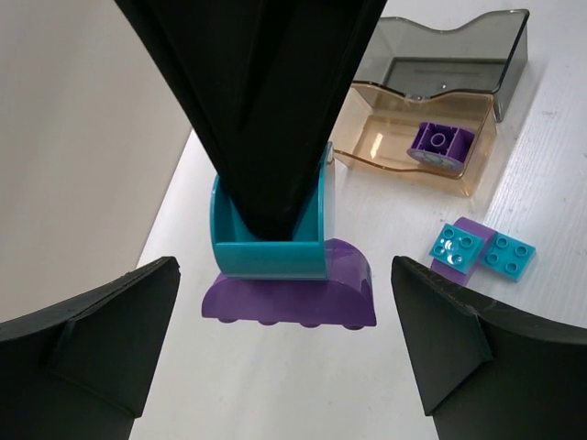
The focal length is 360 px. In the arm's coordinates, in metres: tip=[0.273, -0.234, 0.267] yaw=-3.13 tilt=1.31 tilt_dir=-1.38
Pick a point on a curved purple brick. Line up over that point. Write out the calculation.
Curved purple brick: pixel (289, 295)
Where the gripper would land: (441, 317)
Error right in the picture ≈ 0.015 m, ignoring height (the point only appears left of the landing spot because of the viewpoint)
Error up in the picture ≈ -0.017 m, ignoring height (the point only appears above the landing spot because of the viewpoint)
Picture right, in the arm's axes = (cos(yaw), sin(yaw)) = (cos(-3.13), sin(-3.13)) = (-1.000, -0.012)
Picture up, in the arm's axes = (-sin(yaw), cos(yaw)) = (0.012, -1.000)
Move = error right × picture right + error up × picture up = 0.015 × (-1.000, -0.012) + (-0.017) × (0.012, -1.000) = (-0.015, 0.017) m
Goal = tip + move = (0.273, -0.234) + (-0.015, 0.017) = (0.258, -0.217) m
Length of the move = √((-0.015)² + 0.017²) = 0.023 m
Lined up to begin with (within 0.02 m)? 0.023 ≥ 0.02, so no
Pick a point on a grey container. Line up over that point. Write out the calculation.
Grey container: pixel (440, 38)
Where the gripper would land: (441, 317)
Error right in the picture ≈ 0.054 m
Error up in the picture ≈ 0.283 m
Picture right, in the arm's axes = (cos(yaw), sin(yaw)) = (cos(-3.13), sin(-3.13)) = (-1.000, -0.012)
Picture up, in the arm's axes = (-sin(yaw), cos(yaw)) = (0.012, -1.000)
Move = error right × picture right + error up × picture up = 0.054 × (-1.000, -0.012) + 0.283 × (0.012, -1.000) = (-0.051, -0.284) m
Goal = tip + move = (0.273, -0.234) + (-0.051, -0.284) = (0.222, -0.518) m
Length of the move = √((-0.051)² + (-0.284)²) = 0.289 m
Lined up to begin with (within 0.02 m)? 0.289 ≥ 0.02, so no
